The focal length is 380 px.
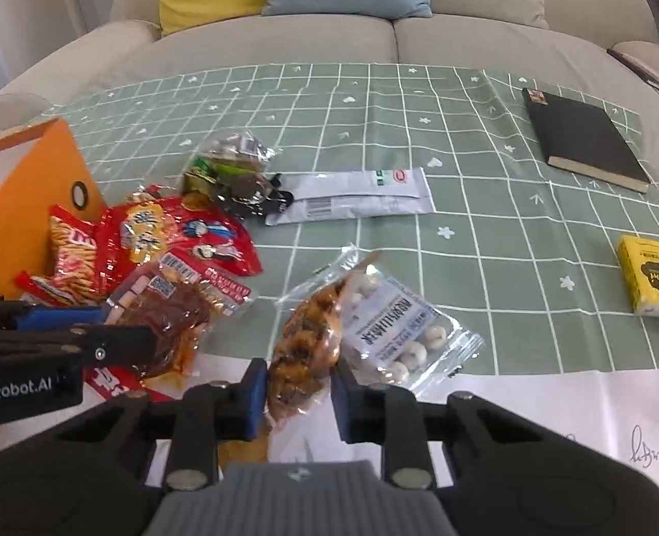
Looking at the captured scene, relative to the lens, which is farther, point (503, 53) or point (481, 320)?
point (503, 53)

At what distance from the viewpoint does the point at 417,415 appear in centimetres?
7.9

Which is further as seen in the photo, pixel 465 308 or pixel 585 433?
pixel 465 308

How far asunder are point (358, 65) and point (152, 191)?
0.431m

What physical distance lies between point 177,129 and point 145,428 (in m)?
0.466

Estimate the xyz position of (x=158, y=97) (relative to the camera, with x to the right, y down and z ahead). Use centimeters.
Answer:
(-28.0, -28.9, 55.3)

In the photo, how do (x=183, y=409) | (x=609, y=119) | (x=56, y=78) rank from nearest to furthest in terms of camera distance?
(x=183, y=409) < (x=609, y=119) < (x=56, y=78)

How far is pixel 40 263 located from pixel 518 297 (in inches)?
14.11

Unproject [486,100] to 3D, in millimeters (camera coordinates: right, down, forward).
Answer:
(217, -229, 461)

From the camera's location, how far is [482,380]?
0.698ft

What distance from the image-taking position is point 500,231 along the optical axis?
295 mm

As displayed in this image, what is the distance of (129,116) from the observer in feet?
1.693

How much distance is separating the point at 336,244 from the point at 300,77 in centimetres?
38.0

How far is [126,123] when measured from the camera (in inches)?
19.63

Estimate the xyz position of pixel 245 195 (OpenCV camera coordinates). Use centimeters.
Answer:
(-6.7, -5.8, 30.1)

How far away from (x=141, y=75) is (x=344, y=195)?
2.013ft

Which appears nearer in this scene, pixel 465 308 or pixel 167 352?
pixel 167 352

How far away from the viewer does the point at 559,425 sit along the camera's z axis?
0.187 meters

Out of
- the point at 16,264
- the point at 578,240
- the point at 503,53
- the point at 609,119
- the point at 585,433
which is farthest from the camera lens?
the point at 503,53

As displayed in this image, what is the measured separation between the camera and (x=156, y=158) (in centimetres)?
40.7

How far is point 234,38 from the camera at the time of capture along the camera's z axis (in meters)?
0.721

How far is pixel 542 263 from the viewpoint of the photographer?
0.270 metres

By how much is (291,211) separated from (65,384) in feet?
0.744
